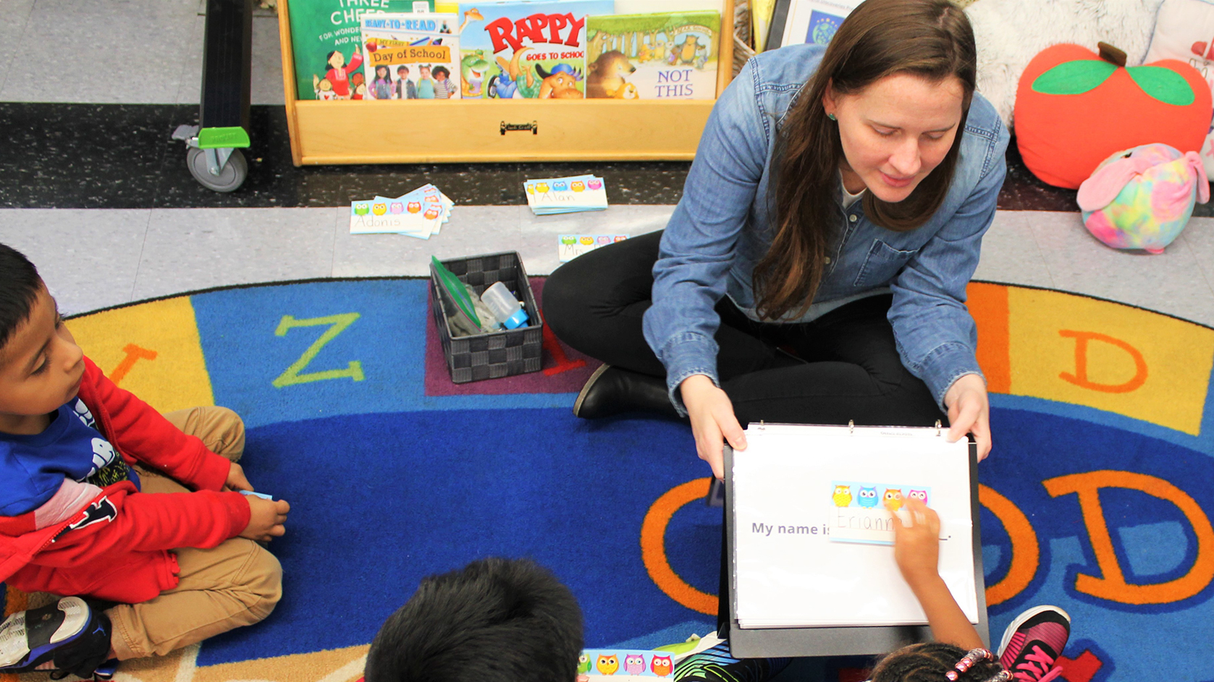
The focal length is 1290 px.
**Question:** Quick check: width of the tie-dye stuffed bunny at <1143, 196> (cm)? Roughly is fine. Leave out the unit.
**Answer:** 23

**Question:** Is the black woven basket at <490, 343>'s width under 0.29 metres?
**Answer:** yes

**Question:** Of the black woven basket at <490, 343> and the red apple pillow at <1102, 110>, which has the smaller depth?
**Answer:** black woven basket

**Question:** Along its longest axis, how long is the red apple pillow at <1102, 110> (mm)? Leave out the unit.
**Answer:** 363

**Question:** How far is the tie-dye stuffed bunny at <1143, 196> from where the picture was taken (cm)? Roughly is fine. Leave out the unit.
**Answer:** 227

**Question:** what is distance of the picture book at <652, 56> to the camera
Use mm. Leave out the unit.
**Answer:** 2342

